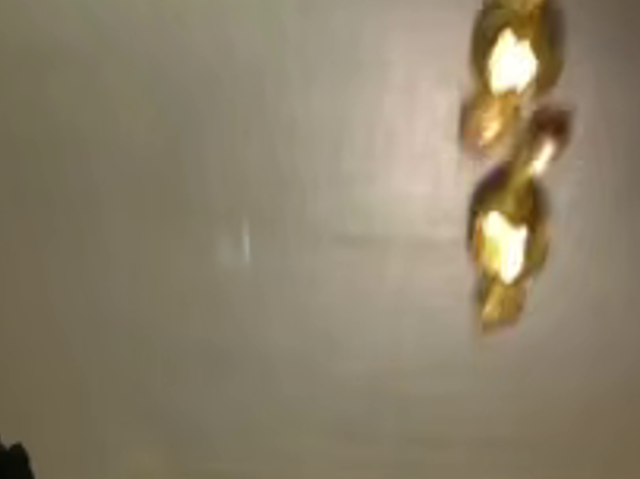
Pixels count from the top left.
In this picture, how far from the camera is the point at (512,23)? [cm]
24.2 cm
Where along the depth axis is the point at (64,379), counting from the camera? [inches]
12.0 in
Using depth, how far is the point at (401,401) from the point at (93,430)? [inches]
3.4 in
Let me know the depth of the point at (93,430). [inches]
12.2 in
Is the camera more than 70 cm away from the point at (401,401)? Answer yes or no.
no
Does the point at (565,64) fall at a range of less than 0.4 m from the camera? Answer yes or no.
yes
